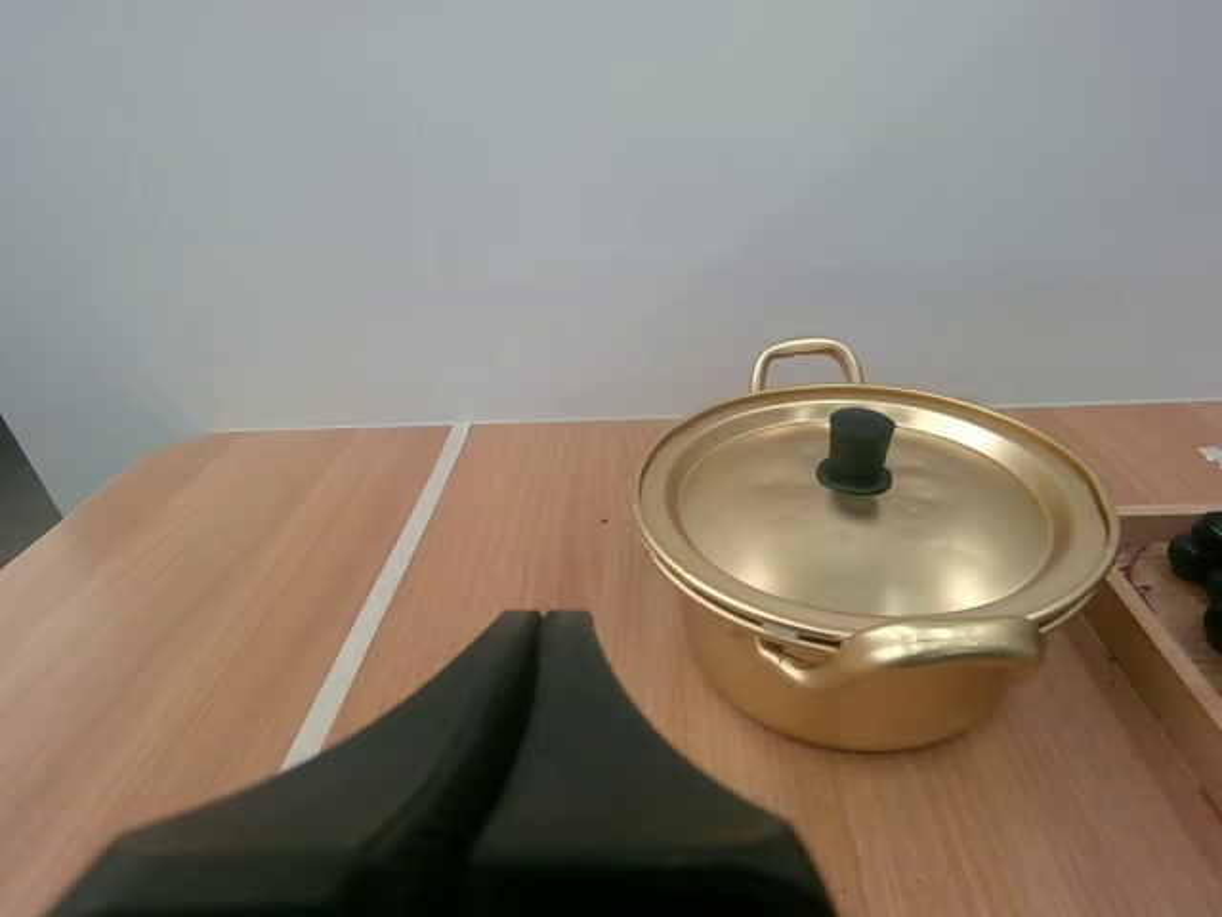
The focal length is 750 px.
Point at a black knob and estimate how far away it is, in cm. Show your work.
Position in the image: (858, 449)
Endpoints: (851, 495), (860, 408)
Size in pixels = sqrt((860 - 851)**2 + (495 - 408)**2) = 87 px
Real size ~ 3.2 cm
Depth = focal length * real size / size in pixels = 750 * 3.2 / 87 = 27.6 cm
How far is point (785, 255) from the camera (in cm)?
44.0
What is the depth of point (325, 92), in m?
0.404
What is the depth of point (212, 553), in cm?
39.3
